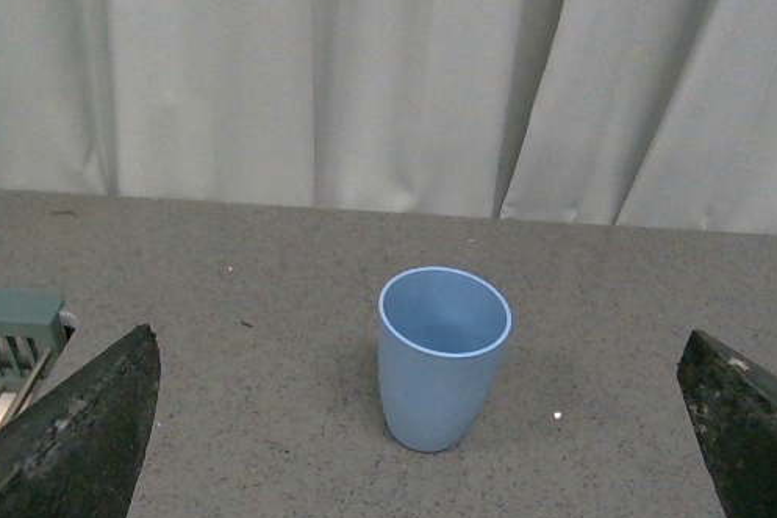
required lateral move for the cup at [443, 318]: right
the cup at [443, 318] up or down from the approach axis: down
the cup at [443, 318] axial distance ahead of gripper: 25.9 centimeters
